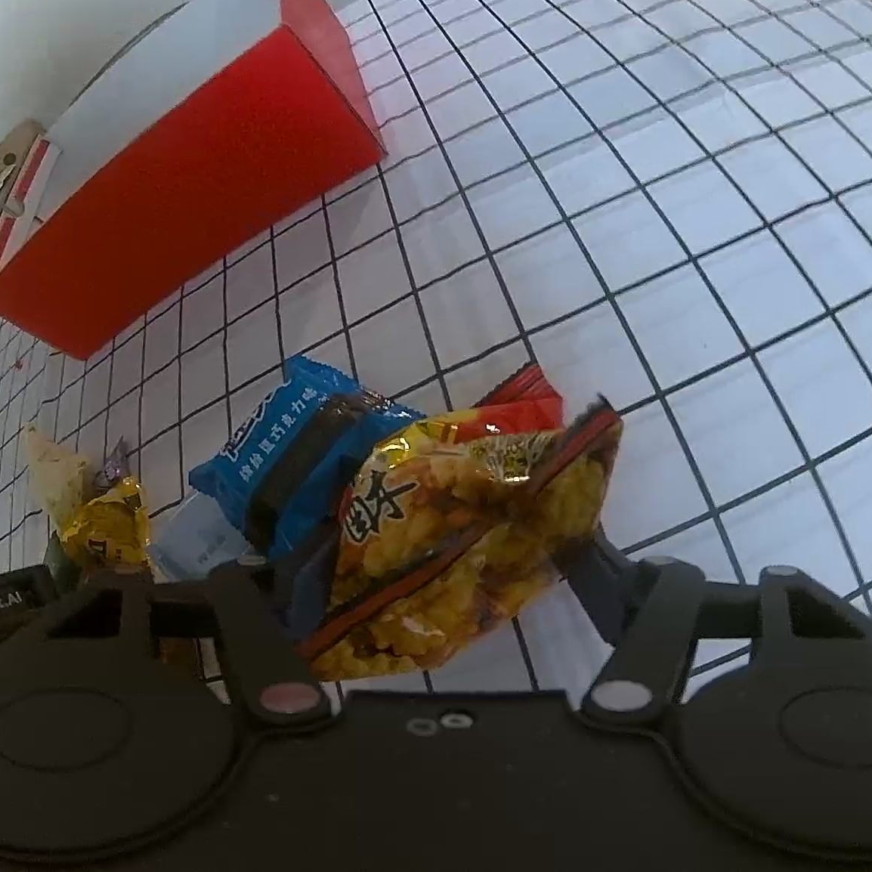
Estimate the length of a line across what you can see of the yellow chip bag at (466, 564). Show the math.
Real span ~ 4.7 cm
Edges: (440, 443), (481, 634)
Apparent span = sqrt((481 - 440)**2 + (634 - 443)**2) = 195 px
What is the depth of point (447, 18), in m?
0.352
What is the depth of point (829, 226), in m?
0.188
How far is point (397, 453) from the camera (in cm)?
13.6
